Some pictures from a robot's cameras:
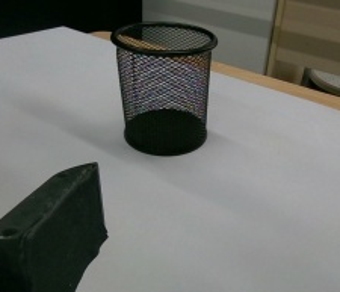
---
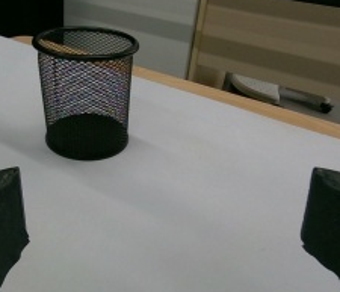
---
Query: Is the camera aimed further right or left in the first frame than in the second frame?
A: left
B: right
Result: A
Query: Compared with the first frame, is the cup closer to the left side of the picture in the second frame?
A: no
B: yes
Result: B
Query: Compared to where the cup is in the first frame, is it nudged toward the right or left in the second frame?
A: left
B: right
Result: A
